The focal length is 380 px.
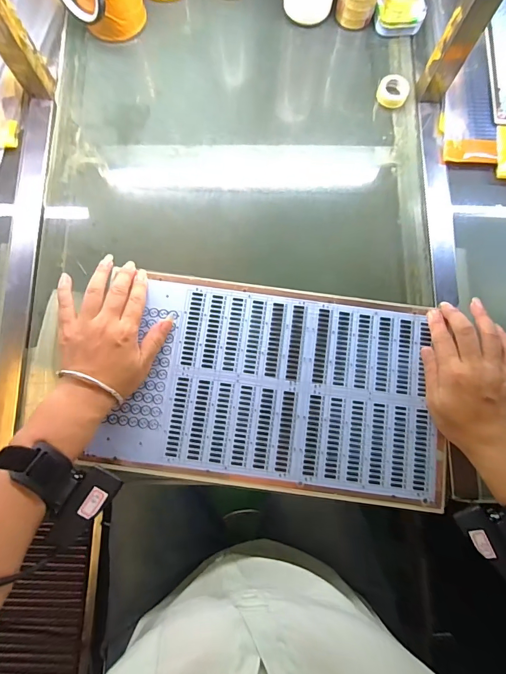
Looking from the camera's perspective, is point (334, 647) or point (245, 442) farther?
point (245, 442)

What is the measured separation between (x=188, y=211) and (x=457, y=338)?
1.107 feet

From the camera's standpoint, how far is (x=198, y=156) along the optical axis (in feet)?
1.555

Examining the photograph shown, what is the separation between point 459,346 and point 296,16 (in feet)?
1.556

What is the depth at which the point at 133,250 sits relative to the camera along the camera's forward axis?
0.454m

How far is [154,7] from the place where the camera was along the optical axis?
1.697ft

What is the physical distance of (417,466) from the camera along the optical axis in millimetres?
411

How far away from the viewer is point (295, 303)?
43.8 cm

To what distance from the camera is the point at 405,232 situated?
1.511 feet

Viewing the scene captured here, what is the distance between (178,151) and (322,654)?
0.515 metres

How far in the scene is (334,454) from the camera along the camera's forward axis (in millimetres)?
410

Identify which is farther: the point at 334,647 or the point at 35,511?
the point at 35,511

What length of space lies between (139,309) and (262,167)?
9.26 inches

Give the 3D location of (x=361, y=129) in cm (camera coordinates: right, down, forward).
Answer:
(14.0, -26.8, 48.8)

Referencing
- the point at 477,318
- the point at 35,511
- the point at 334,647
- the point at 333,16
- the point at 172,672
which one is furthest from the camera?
the point at 333,16

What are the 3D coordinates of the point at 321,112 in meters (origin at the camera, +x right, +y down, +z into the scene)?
(0.090, -0.293, 0.493)

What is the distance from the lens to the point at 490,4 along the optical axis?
37.5cm

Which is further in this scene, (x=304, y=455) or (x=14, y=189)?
(x=14, y=189)

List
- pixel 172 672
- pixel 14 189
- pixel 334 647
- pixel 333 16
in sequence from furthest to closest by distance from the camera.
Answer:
pixel 333 16, pixel 14 189, pixel 334 647, pixel 172 672

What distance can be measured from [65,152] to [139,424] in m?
0.349

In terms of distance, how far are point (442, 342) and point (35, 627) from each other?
0.724 meters

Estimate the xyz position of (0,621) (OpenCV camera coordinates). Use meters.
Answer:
(-0.376, 0.424, 0.563)

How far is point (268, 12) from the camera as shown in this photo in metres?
0.525
